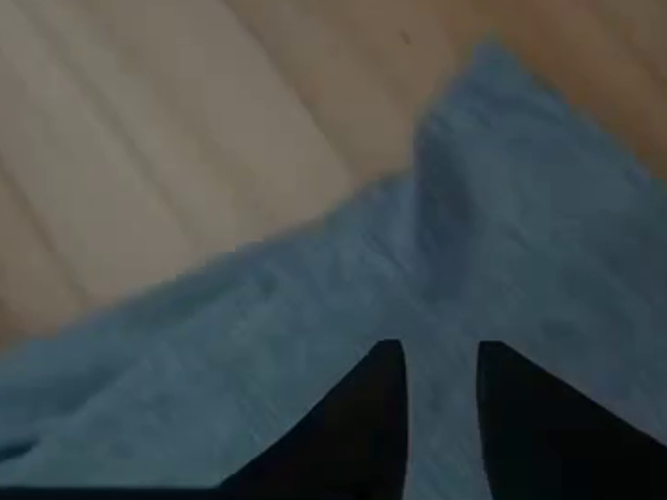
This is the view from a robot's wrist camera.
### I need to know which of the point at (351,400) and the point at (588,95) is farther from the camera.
The point at (588,95).

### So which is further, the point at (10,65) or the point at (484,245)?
The point at (10,65).

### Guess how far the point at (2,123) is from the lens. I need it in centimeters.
21.6 cm.

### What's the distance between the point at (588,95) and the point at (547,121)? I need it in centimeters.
1.6 cm.

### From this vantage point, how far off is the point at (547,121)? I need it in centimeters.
18.8 cm.

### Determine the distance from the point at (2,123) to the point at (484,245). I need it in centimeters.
16.8 cm.

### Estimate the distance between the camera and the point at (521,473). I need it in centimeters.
8.1 cm.

